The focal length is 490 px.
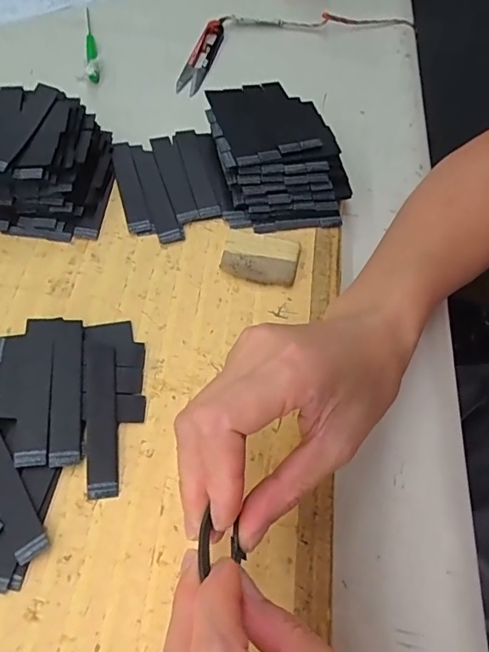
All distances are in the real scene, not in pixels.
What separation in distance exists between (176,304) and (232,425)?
0.171 meters

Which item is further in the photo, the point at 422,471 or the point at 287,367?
the point at 422,471

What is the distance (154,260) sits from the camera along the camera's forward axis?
356 mm

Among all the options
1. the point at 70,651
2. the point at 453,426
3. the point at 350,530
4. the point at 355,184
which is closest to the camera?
the point at 70,651

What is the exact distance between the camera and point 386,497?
0.294 metres

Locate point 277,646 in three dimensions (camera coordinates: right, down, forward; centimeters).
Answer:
(1.2, 11.7, 17.8)

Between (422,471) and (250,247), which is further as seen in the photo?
(250,247)

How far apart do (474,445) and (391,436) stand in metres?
0.128

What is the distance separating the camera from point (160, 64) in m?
0.480

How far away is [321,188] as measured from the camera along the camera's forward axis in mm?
372

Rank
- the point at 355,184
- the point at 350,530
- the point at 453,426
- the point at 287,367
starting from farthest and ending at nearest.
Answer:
1. the point at 355,184
2. the point at 453,426
3. the point at 350,530
4. the point at 287,367

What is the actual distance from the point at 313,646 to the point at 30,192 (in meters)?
0.331

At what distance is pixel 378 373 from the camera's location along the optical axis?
22.9 cm

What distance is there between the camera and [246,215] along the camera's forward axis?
0.371m

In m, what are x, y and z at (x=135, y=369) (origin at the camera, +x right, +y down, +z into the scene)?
(-0.070, 0.028, 0.311)

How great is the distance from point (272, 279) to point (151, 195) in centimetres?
12.0

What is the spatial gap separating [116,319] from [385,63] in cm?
39.4

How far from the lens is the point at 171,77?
0.470m

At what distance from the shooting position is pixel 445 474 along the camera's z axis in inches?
11.90

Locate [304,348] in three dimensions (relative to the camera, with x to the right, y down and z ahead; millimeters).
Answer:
(25, 9, 200)

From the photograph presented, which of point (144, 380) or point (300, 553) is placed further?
point (144, 380)

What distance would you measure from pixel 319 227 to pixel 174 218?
11.1cm

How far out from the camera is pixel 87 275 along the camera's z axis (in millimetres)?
347
